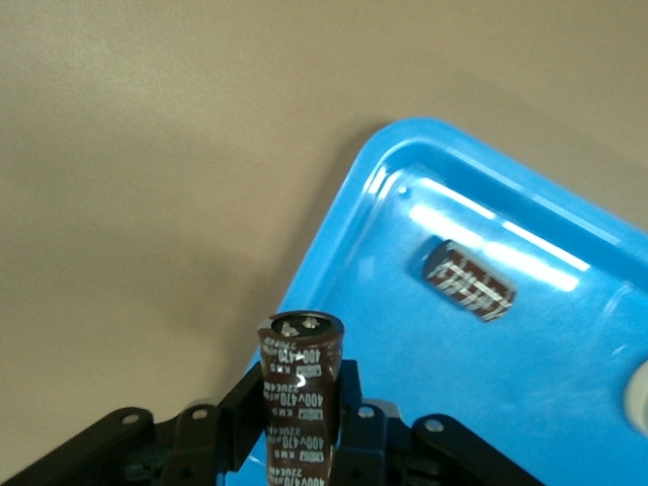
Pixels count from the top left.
How far is the blue tray at pixel <527, 354> from me, looking through this camera? Use a full sentence.
=> The range from the camera to the blue tray at pixel <527, 354> is 25 centimeters.
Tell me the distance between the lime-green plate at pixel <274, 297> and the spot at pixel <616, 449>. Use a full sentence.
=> I don't see the lime-green plate anywhere in the frame.
Along the viewing direction, how far away is the spot at pixel <459, 387>? Use a full sentence.
=> From the lens, the spot at pixel <459, 387> is about 26 centimeters away.
which is nearer, the spot at pixel <171, 469> or the spot at pixel <253, 455>
Use a full sentence.
=> The spot at pixel <171, 469> and the spot at pixel <253, 455> differ in depth, and the closer of them is the spot at pixel <171, 469>.
Point to an upright brown capacitor, then give the depth in centimetres.
=> <301, 390>, 13 centimeters
